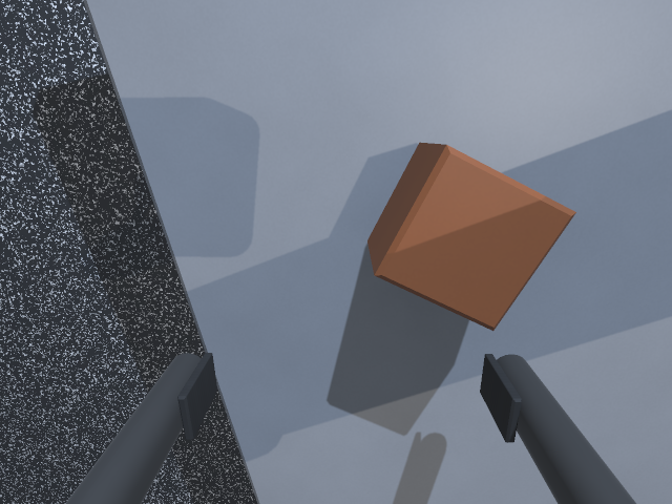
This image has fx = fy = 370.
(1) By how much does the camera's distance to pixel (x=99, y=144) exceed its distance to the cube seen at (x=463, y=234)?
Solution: ~71.8 cm
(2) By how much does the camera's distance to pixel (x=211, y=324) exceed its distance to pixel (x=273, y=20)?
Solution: ~2.7 cm
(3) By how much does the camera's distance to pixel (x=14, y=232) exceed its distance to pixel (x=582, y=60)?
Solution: ~76.6 cm
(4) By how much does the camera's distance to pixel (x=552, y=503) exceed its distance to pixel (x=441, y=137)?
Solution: ~3.9 cm
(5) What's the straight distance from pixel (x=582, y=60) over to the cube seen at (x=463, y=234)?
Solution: ~6.2 cm
